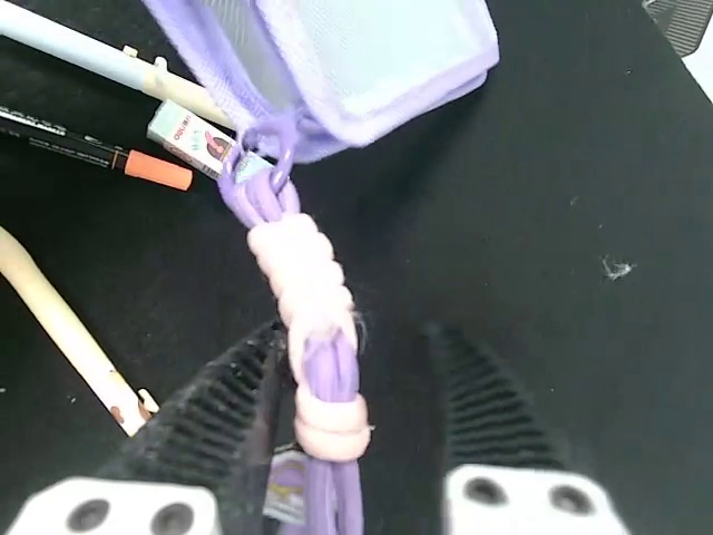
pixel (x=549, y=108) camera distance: 313 mm
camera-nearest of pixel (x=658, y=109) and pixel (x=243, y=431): Pixel (x=243, y=431)
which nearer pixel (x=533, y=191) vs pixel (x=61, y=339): Pixel (x=61, y=339)
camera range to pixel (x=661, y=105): 353 mm
